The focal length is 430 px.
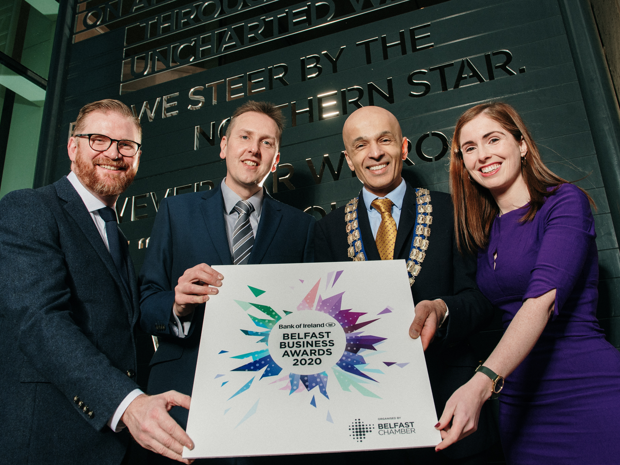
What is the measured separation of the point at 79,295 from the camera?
1.59 metres

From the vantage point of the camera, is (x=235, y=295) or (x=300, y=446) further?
(x=235, y=295)

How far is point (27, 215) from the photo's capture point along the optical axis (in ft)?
5.20

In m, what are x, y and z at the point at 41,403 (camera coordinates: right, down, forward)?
(-0.89, 0.56, 1.42)

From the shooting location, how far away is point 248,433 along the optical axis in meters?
1.11

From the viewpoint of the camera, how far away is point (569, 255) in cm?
142

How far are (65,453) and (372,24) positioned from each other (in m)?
3.03

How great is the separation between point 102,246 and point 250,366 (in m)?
0.87

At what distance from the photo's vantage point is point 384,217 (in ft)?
6.23

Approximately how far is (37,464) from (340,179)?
2110mm

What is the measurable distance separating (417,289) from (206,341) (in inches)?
33.0

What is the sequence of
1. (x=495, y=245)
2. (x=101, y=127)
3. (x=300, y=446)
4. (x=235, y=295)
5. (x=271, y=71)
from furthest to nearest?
(x=271, y=71) > (x=101, y=127) > (x=495, y=245) > (x=235, y=295) > (x=300, y=446)

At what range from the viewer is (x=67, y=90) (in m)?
3.93

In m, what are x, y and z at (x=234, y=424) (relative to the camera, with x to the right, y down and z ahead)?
(-0.20, 0.50, 1.13)

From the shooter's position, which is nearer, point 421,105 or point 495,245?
point 495,245

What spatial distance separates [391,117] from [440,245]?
2.32ft

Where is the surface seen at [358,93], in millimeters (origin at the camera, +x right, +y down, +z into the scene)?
(336, -953, 2978)

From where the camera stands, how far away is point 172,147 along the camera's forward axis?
3392mm

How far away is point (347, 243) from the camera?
191 cm

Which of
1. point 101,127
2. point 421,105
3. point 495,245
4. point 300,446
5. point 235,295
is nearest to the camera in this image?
point 300,446

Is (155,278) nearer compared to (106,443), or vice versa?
(106,443)

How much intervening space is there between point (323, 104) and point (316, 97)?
9 centimetres

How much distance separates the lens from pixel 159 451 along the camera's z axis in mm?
1142
